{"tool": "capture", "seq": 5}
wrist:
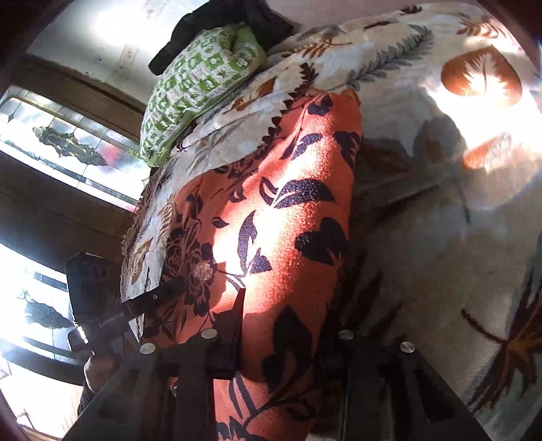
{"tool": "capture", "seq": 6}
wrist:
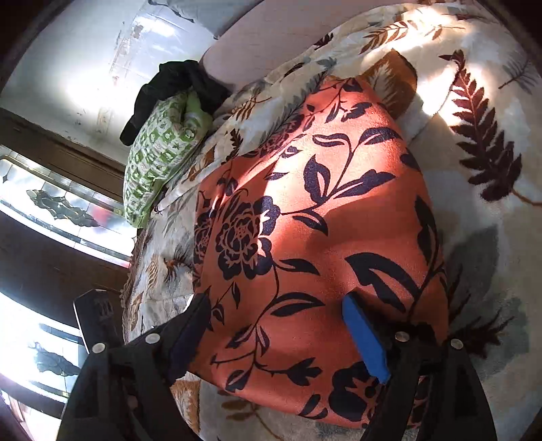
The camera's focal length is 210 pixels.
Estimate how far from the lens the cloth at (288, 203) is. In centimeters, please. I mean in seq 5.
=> Approximately 9.8 cm.
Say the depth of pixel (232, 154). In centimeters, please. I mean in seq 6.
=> Approximately 35.8 cm.
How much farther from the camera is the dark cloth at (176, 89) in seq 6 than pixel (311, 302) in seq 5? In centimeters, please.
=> 37.5 cm.
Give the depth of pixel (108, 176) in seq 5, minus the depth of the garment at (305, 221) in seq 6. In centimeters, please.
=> 64.5 cm.
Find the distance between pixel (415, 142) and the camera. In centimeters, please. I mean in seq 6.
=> Approximately 13.2 cm.
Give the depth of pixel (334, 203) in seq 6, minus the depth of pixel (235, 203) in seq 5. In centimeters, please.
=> -3.7 cm.
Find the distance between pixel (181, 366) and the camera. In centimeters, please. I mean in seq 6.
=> Approximately 6.6 cm.
